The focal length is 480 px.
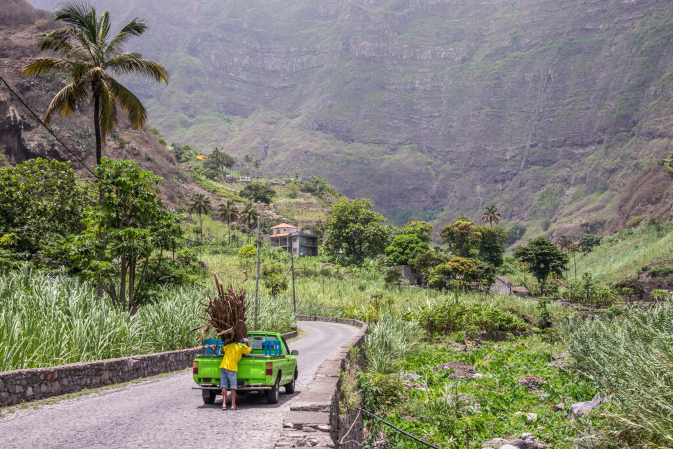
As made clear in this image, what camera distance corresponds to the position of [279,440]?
5621 mm

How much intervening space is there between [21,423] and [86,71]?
14.3 meters

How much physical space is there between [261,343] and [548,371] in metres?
12.6

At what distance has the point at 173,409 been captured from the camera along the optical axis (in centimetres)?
868

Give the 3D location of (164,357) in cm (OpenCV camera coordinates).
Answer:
(-480, 371, 1351)

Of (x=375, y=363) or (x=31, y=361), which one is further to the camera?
(x=375, y=363)

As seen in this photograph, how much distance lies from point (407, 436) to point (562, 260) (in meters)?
69.6

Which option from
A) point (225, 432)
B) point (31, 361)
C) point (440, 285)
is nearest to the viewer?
point (225, 432)

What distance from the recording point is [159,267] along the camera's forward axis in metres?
19.4

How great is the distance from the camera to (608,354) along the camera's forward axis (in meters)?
11.2

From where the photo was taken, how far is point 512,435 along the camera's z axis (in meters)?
11.6

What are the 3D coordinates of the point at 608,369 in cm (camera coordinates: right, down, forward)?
(544, 290, 966)

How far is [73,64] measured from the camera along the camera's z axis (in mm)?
17594

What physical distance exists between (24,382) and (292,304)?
124 feet

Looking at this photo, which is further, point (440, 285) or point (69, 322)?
point (440, 285)

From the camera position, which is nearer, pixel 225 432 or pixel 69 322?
pixel 225 432

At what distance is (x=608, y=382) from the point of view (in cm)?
1036

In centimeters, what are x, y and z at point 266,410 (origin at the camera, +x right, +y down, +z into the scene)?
(-126, 334, 867)

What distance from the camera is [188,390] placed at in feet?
35.9

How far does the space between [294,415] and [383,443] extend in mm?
5307

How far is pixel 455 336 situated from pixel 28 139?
68265 millimetres

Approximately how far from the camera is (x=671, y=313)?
10.6 metres

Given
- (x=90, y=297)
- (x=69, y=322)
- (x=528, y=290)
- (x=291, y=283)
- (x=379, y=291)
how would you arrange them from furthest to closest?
(x=528, y=290) → (x=291, y=283) → (x=379, y=291) → (x=90, y=297) → (x=69, y=322)
